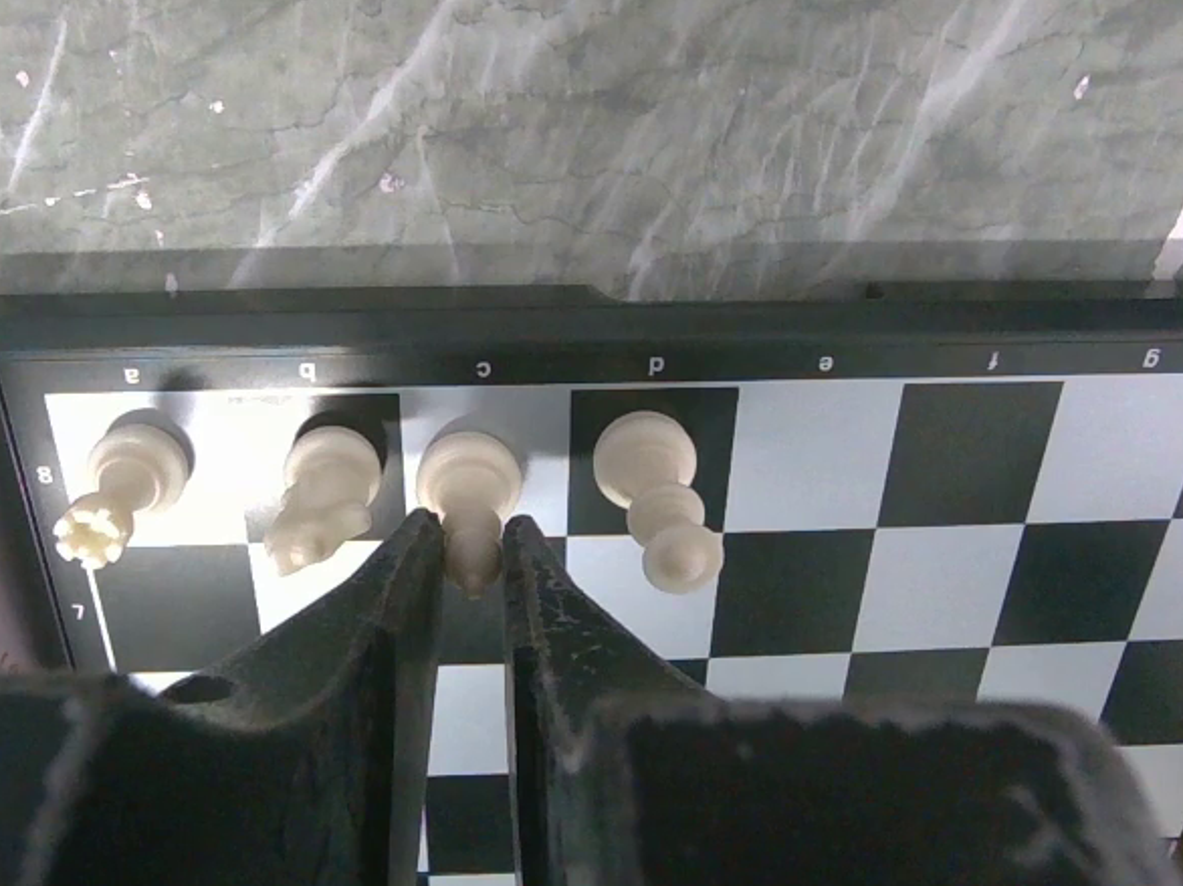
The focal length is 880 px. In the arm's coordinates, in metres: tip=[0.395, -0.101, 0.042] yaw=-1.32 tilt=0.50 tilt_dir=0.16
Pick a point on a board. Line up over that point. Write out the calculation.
Board: at (1030, 491)
Spot straight below the gripper: (472, 510)
Gap right in the image: about 0.112 m
Gap up in the image: about -0.006 m, after correcting for the viewing angle (in raw pixels, the point is above the landing spot)
Image right, in the arm's axes = (cos(yaw), sin(yaw)) = (cos(-1.32), sin(-1.32)) = (0.248, -0.969)
Image up, in the arm's axes = (-sin(yaw), cos(yaw)) = (0.969, 0.248)
Move = gap right * image right + gap up * image up = 0.112 * (0.248, -0.969) + (-0.006) * (0.969, 0.248) = (0.022, -0.110) m
New position = tip + move = (0.395, -0.101) + (0.022, -0.110) = (0.417, -0.211) m
Distance to move = sqrt(0.022^2 + (-0.110)^2) = 0.112 m
Lined up to begin with (within 0.02 m)? 0.112 >= 0.02, so no
